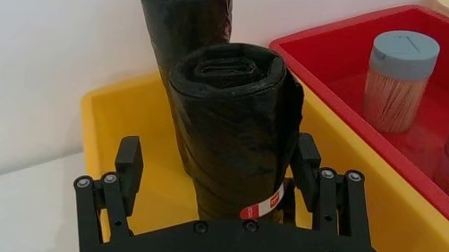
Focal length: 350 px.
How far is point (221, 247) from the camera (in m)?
0.103
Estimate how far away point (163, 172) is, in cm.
32.3
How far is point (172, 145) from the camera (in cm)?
35.0
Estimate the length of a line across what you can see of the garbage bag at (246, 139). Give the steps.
Physical size ≈ 7.5 cm
Opposite edges: (223, 45), (262, 200)
Size in the image = √((262 − 223)² + (200 − 45)²) = 160 px
